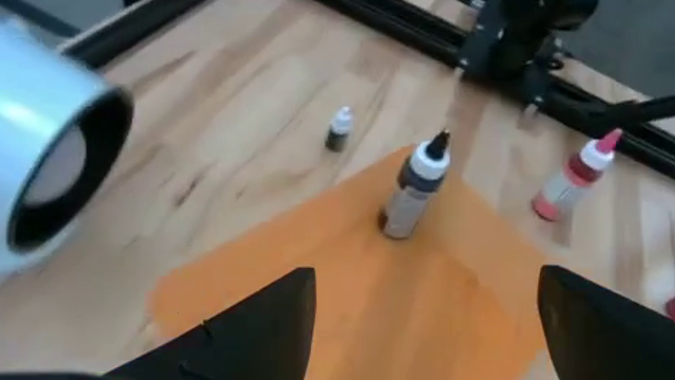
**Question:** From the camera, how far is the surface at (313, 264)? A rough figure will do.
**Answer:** 39 centimetres

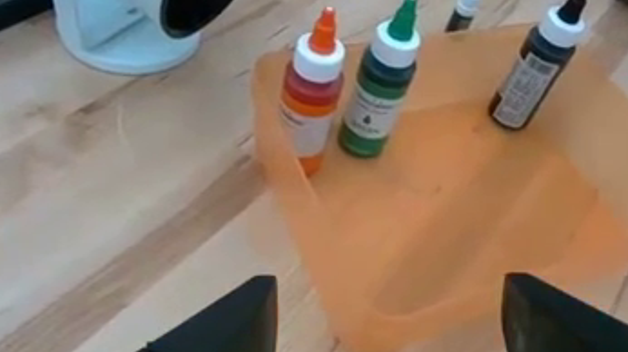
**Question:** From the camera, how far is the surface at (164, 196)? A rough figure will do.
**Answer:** 37 centimetres

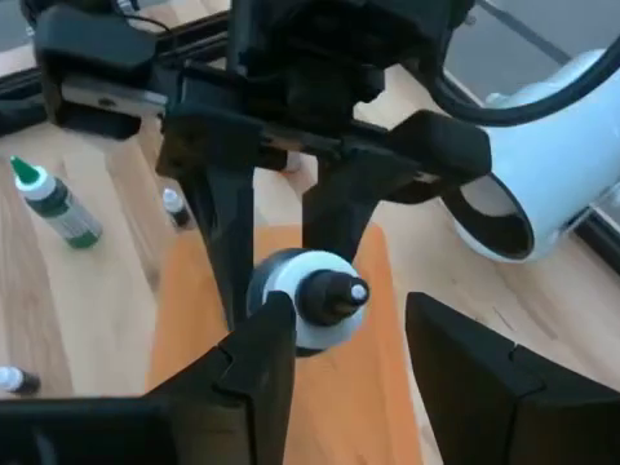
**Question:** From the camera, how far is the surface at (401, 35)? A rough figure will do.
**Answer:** 14 centimetres

